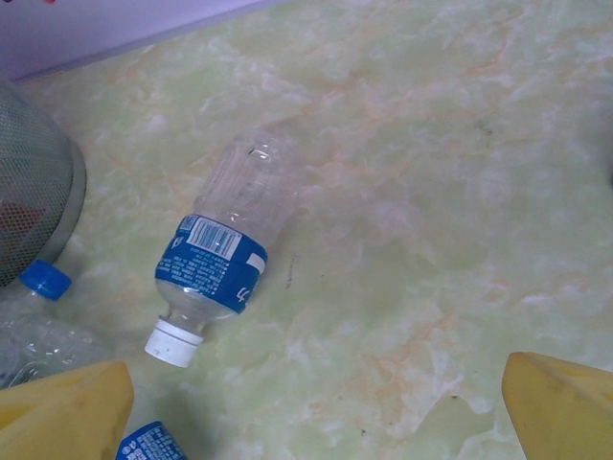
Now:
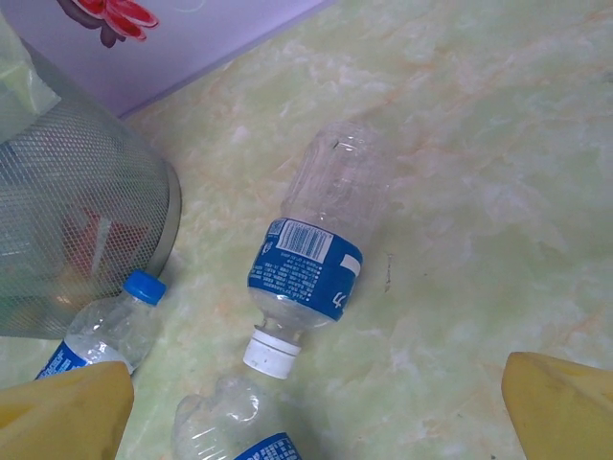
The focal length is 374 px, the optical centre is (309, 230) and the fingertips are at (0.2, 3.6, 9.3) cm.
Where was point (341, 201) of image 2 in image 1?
[252, 204]
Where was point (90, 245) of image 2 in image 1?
out of view
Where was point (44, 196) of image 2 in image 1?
out of view
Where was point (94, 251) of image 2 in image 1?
out of view
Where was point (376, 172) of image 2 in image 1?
[286, 180]
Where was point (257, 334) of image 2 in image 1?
[161, 325]
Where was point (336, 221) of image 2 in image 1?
[246, 222]
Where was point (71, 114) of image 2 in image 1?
out of view
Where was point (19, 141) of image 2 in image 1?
out of view
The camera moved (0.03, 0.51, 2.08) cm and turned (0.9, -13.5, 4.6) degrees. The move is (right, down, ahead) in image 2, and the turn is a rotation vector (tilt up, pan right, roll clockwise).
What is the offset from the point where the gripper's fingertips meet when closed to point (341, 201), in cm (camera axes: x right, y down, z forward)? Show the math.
Match in image 1: (252, 204)
Lens distortion: small
Corrected for the turn = (252, 204) rotated by (-0.9, 13.5, -4.6) degrees = (339, 211)
Shift in y = 211 - 201 = 10 px
Pixels from centre = 211 - 230 = -19 px
Depth = (focal length * move down - pixels from centre * move ahead) / shift = (374 * 0.51 - (-19) * 2.08) / 10 = (190.74 - (-39.52)) / 10 = 230.26 / 10 = 23.0 cm
Right of the camera = (x - centre x) * depth / focal length = (341 - 309) * 23.0 / 374 = 2.0 cm
Down from the camera = (y - centre y) * depth / focal length = (201 - 230) * 23.0 / 374 = -1.8 cm
Offset = (right, down, depth) - fingertips = (2.0, -1.8, 23.0) - (0.2, 3.6, 9.3) = (1.8, -5.4, 13.7) cm
Would closing now pinch that exact spot? no
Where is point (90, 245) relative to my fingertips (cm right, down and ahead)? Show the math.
Match in image 1: out of view, so can't triangulate
Estimated depth ~ 27.6 cm
Right of the camera = (x - centre x) * depth / focal length = (90 - 309) * 27.6 / 374 = -16.2 cm
Down from the camera = (y - centre y) * depth / focal length = (245 - 230) * 27.6 / 374 = 1.1 cm
Offset = (right, down, depth) - fingertips = (-16.2, 1.1, 27.6) - (0.2, 3.6, 9.3) = (-16.4, -2.5, 18.3) cm
Would closing now pinch that exact spot? no
